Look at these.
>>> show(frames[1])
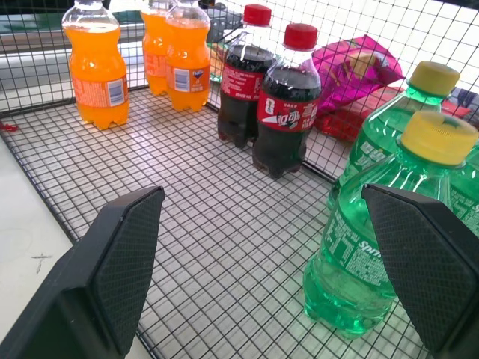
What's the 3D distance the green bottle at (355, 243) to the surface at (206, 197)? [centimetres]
Estimated: 18.3 centimeters.
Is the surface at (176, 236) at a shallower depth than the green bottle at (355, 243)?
Nope
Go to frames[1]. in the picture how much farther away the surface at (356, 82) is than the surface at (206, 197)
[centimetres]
About 11.8 centimeters.
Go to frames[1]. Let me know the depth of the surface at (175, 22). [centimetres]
It's 37.1 centimeters away.
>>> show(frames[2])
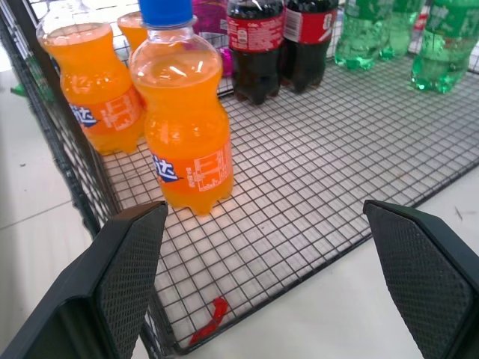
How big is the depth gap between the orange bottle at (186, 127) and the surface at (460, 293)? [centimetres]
Looks like 13.4 centimeters.
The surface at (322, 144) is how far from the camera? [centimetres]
31.3 centimeters from the camera.
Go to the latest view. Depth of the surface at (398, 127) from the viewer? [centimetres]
About 32.8 centimeters.
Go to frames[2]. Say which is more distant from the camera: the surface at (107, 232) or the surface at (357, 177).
the surface at (357, 177)
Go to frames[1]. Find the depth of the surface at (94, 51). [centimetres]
Depth: 32.0 centimeters.
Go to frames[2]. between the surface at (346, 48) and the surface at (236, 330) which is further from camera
The surface at (346, 48).
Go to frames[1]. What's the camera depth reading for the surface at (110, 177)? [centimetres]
Looks like 32.0 centimeters.
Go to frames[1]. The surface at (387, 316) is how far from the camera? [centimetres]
Maybe 23.8 centimeters.
